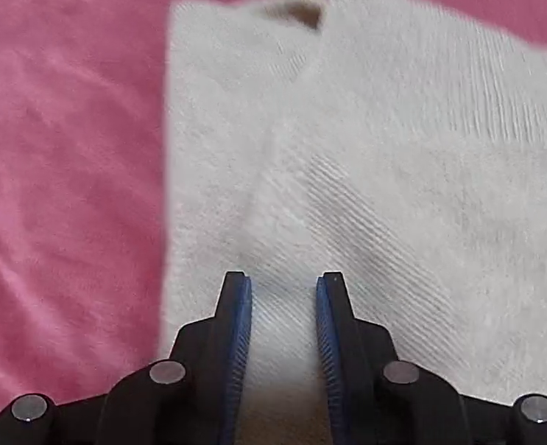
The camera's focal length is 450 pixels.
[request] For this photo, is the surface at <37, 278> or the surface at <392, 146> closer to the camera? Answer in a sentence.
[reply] The closer one is the surface at <37, 278>.
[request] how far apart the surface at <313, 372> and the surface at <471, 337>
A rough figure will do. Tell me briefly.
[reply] About 0.05 m apart.
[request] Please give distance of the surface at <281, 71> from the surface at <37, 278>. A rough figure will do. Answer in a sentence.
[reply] The distance is about 0.12 m.
